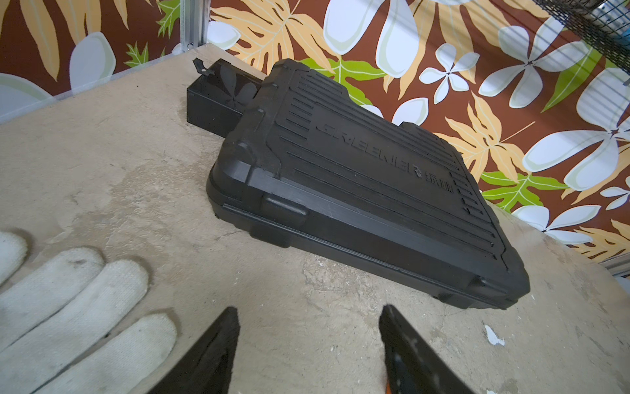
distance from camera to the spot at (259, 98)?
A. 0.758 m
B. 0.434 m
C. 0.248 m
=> C.
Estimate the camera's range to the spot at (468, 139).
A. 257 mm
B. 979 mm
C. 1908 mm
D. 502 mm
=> D.
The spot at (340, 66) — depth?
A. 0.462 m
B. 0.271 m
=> A.
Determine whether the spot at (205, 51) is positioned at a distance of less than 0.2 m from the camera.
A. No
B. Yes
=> A.
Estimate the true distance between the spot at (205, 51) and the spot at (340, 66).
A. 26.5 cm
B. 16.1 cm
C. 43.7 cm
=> A.
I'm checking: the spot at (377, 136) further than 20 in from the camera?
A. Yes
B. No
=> B.
